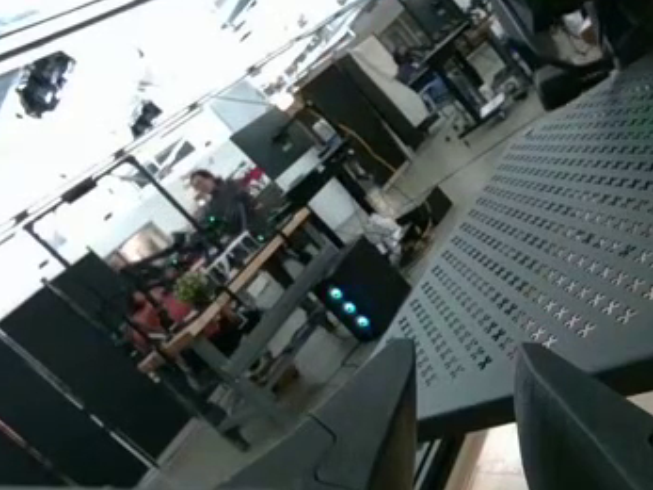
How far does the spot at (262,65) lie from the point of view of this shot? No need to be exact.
About 3.6m.
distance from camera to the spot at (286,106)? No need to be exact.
About 3.6m.
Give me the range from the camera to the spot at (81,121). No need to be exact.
About 3.5m.
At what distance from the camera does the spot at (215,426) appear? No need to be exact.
About 3.6m.
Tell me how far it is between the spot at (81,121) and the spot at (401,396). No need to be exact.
About 3.7m.
